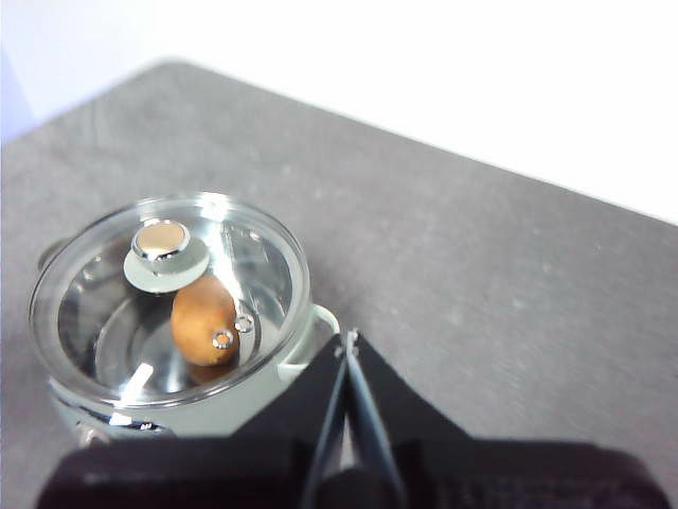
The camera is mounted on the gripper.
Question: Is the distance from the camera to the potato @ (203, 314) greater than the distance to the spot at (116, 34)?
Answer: no

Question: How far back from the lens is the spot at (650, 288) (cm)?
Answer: 63.4 centimetres

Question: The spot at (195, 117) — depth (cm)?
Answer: 87.4 centimetres

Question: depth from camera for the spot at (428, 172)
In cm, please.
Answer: 79.3 centimetres

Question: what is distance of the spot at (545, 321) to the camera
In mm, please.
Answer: 591 millimetres

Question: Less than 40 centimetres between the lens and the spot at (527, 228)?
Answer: no

